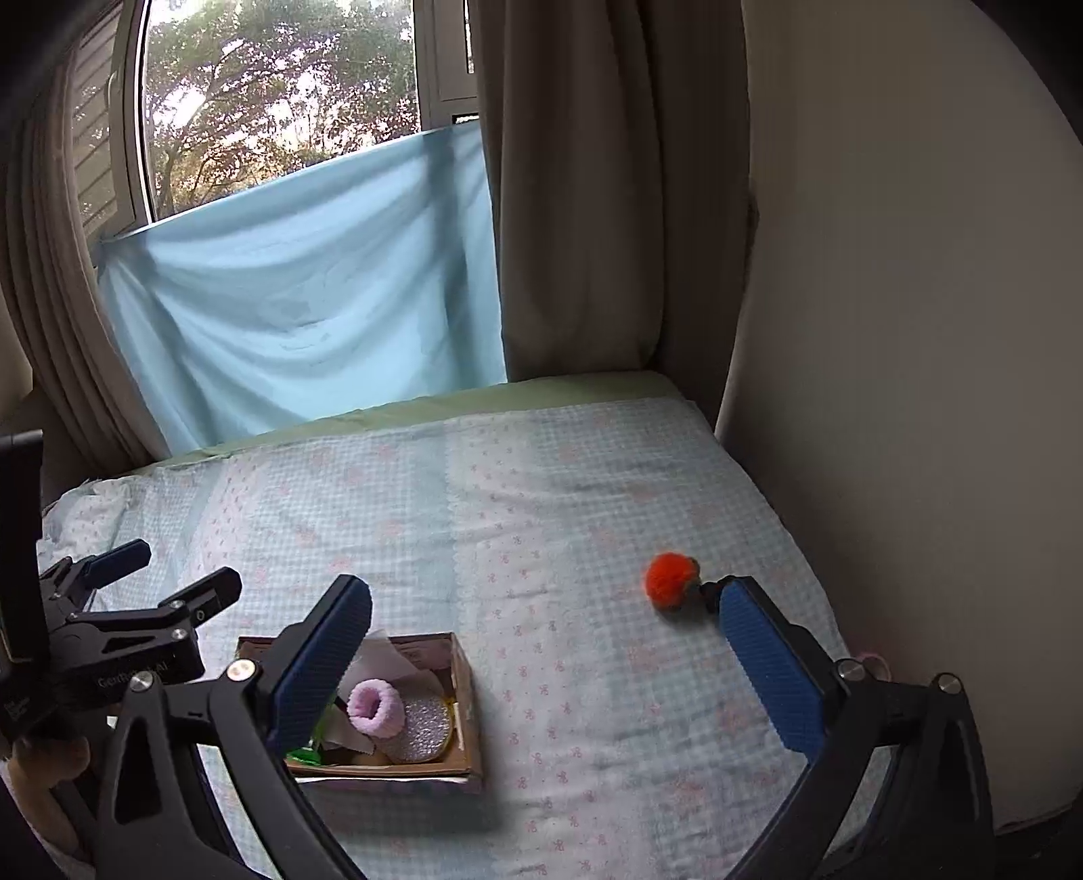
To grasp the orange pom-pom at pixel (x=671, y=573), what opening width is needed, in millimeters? Approximately 75 mm.
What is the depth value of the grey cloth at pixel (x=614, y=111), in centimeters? The grey cloth at pixel (x=614, y=111) sits about 54.2 cm away.
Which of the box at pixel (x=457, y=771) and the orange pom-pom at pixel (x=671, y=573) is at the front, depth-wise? The box is closer.
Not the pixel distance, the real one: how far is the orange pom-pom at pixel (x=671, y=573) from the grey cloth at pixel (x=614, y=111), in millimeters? Looks like 773 mm.
